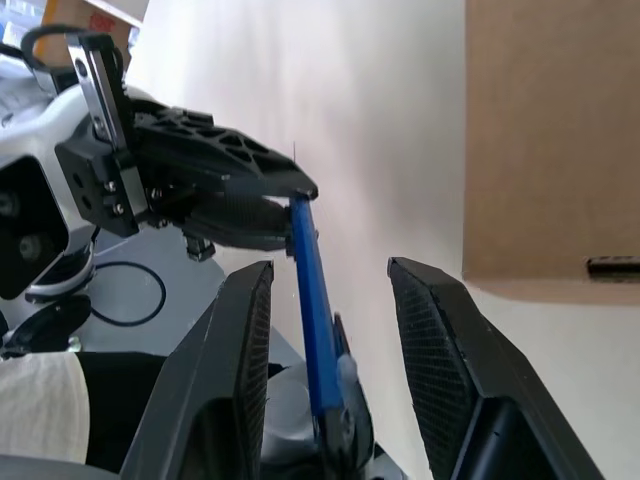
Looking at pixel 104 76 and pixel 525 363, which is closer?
pixel 525 363

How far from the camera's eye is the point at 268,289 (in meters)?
0.09

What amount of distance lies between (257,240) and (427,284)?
7.2 cm

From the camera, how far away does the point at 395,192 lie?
0.21 m

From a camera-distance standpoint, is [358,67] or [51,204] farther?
[358,67]

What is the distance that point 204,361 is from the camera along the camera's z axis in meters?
0.06

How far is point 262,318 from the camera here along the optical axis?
3.01 inches

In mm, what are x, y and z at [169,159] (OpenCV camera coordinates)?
(-50, -28, 137)

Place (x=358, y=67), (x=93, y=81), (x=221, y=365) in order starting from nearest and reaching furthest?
1. (x=221, y=365)
2. (x=93, y=81)
3. (x=358, y=67)

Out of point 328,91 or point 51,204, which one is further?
point 328,91

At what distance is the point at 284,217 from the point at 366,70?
0.15 m

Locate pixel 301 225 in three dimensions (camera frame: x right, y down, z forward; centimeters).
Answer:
(-0.4, -0.4, 11.8)

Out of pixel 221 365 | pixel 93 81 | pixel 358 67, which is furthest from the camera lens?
pixel 358 67

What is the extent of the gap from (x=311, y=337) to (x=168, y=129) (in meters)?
0.09

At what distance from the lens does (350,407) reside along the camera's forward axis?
2.87 inches

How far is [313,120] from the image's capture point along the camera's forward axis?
275mm

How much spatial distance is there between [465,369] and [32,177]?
0.480ft

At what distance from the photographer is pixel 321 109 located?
27.0cm

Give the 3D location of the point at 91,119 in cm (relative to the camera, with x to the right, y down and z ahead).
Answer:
(-8.3, -4.5, 14.6)

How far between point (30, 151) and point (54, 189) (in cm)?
1.5

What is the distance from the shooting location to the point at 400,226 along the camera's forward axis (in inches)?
8.10

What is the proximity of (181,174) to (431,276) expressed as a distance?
0.10m

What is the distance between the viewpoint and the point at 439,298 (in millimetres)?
72
